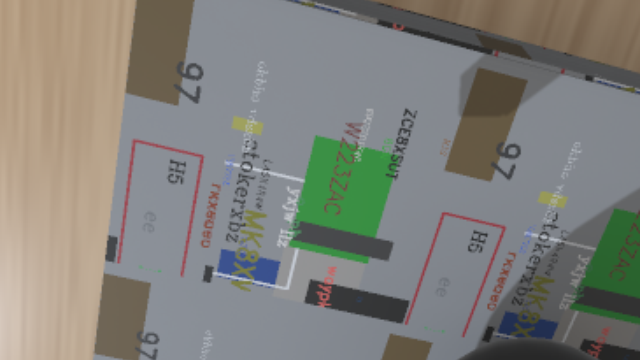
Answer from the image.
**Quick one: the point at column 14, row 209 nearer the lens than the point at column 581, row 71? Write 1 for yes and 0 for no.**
0

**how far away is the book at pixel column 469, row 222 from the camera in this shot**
16.1 cm

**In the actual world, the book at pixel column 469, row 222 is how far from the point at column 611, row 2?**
6.3 cm

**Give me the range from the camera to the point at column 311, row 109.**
15.2 cm

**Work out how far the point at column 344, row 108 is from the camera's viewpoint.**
15.1 cm

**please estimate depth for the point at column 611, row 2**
15.7 cm

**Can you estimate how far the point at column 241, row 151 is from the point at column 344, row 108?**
2.6 cm

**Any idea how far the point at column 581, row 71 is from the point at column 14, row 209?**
15.0 cm

